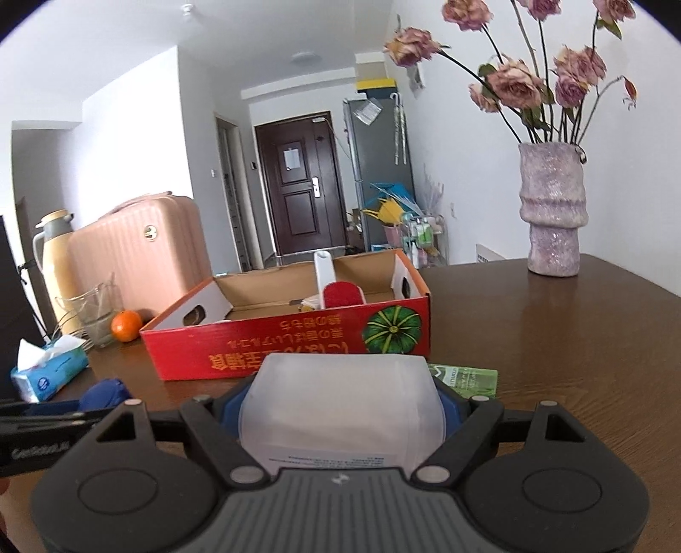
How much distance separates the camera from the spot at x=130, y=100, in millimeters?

2094 millimeters, roughly.

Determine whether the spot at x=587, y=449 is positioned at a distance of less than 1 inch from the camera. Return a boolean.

false

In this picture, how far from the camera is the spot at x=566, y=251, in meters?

About 0.45 meters from the camera.

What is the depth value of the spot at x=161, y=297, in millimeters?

Its depth is about 533 millimeters.

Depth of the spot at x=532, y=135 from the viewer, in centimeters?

The depth is 41 centimeters.

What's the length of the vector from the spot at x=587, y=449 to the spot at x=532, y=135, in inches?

Somewhere around 22 inches.

